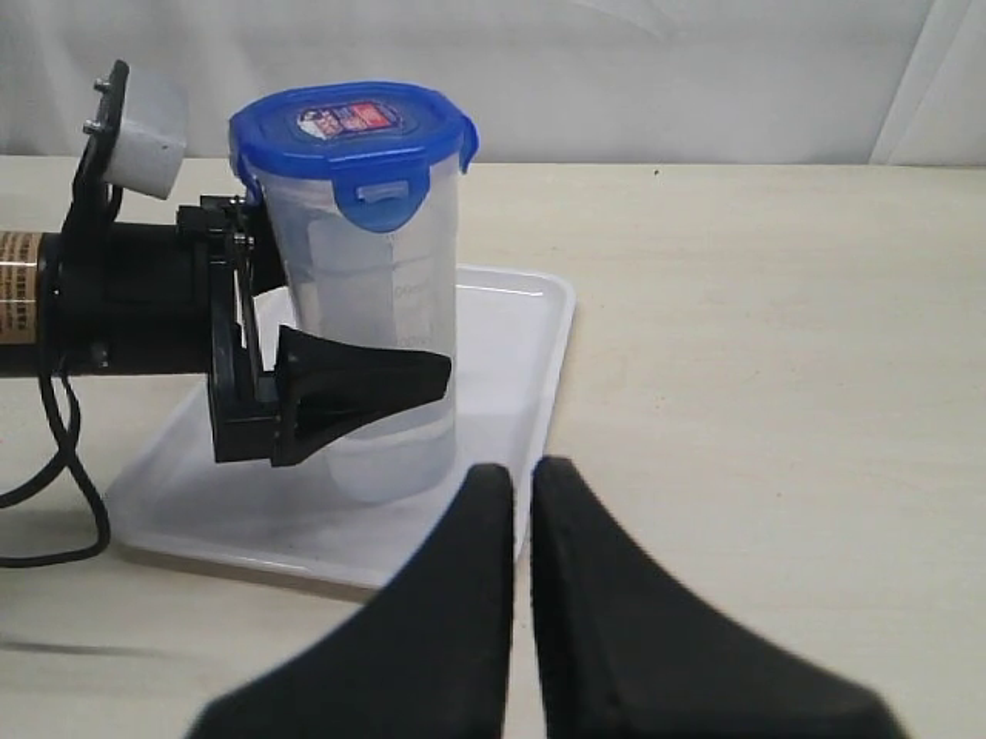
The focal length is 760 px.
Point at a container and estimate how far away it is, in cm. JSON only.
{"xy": [355, 165], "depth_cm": 24.5}
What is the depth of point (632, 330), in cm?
48.3
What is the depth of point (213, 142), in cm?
70.8
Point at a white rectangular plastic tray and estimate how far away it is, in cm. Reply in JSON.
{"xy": [244, 514], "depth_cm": 35.9}
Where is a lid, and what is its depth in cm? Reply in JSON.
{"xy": [367, 137], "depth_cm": 25.7}
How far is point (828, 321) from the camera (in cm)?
49.2
